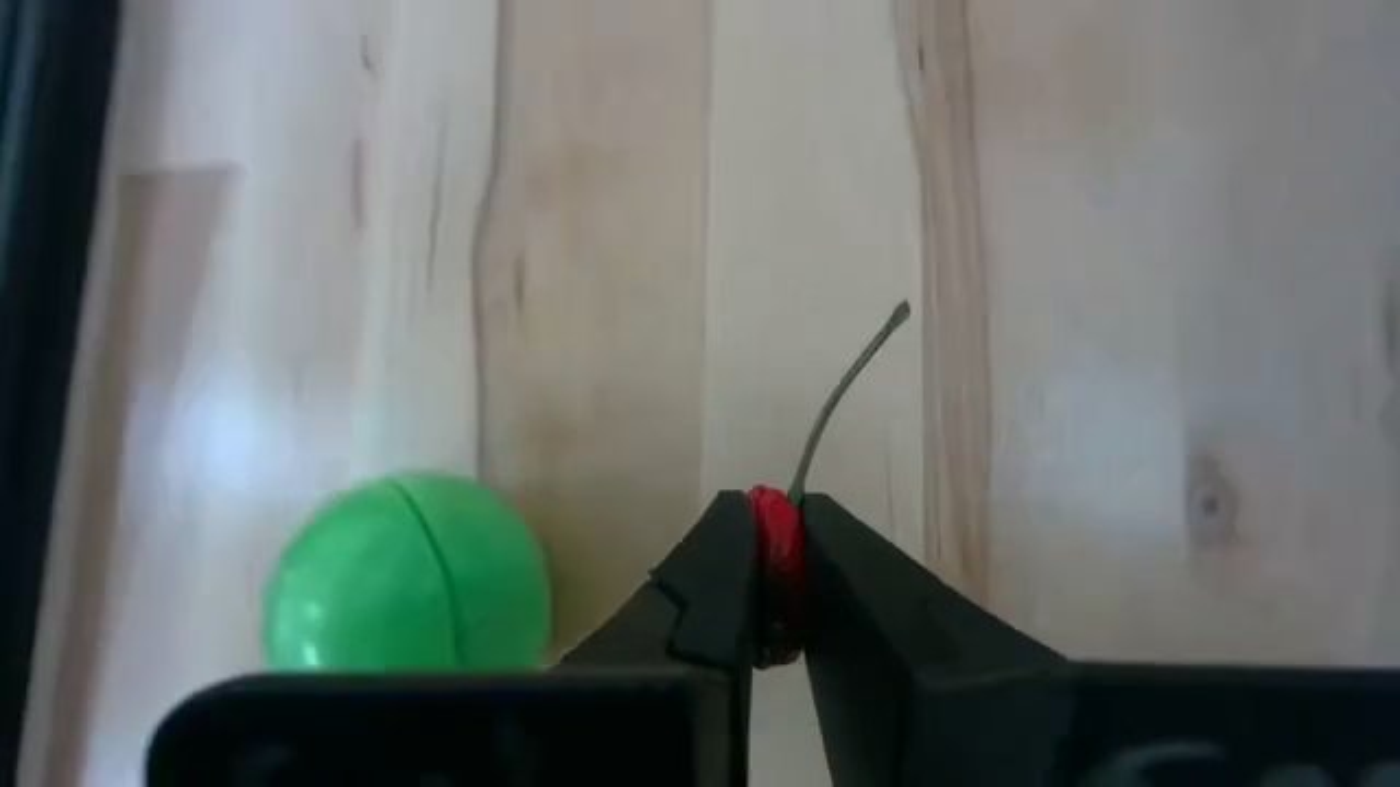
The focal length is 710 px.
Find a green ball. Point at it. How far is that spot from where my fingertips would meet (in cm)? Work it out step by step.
Where the fingertips would meet: at (771, 524), depth ≈ 11.0 cm
Green ball: at (405, 589), depth ≈ 11.6 cm
Ahead = object depth − fingertip depth = 11.6 − 11.0 = 0.6 cm
Right of the fingertips ≈ -6.0 cm
Down from the fingertips ≈ 1.2 cm
Total distance = √(ahead² + right² + down²) = √(0.6² + (-6.0)² + 1.2²) = 6.1 cm
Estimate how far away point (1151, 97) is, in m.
0.135
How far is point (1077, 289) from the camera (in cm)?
13.5
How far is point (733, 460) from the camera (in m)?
0.149
